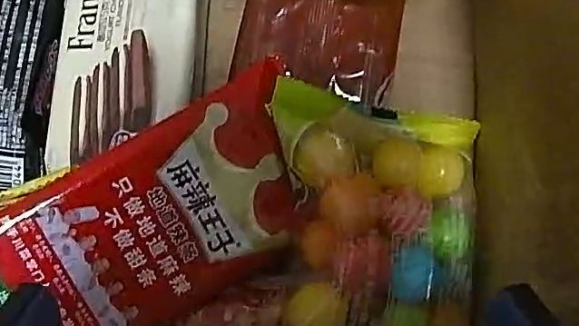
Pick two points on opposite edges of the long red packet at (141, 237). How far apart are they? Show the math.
Physical size: about 5.6 cm
Edge pixels: (97, 156), (184, 315)
Size in the image = sqrt((184 - 97)^2 + (315 - 156)^2) = 181 px
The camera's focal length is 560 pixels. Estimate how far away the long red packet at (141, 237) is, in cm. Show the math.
Depth = focal length * physical size / size in the image = 560 * 5.6 / 181 = 17.3 cm
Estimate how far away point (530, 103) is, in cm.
14.3
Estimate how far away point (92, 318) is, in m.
0.160
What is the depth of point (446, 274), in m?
0.163
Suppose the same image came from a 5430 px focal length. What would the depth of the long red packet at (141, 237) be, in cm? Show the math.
Depth = focal length * physical size / size in the image = 5430 * 5.6 / 181 = 168.0 cm
